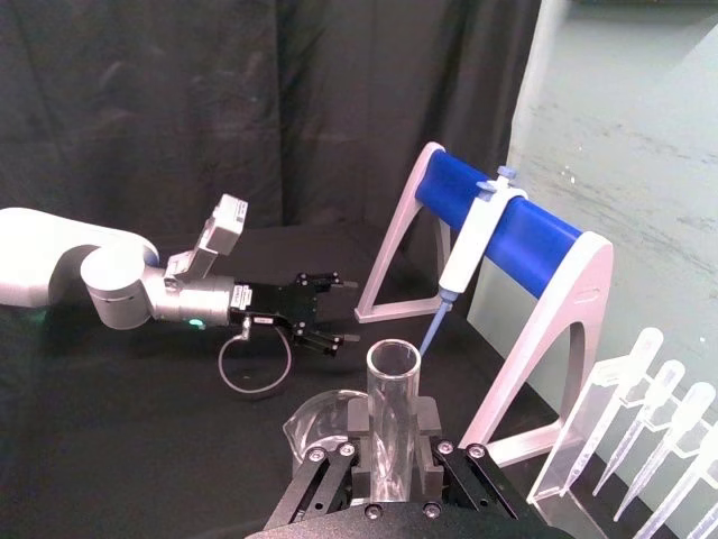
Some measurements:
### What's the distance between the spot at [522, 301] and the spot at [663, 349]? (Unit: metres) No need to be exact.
0.32 m

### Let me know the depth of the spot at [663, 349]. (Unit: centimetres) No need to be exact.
70 cm

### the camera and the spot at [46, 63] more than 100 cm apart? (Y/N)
N

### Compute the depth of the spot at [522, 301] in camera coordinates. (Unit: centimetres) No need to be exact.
98 cm

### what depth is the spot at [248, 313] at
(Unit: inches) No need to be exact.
19 in

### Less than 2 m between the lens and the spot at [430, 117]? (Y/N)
Y

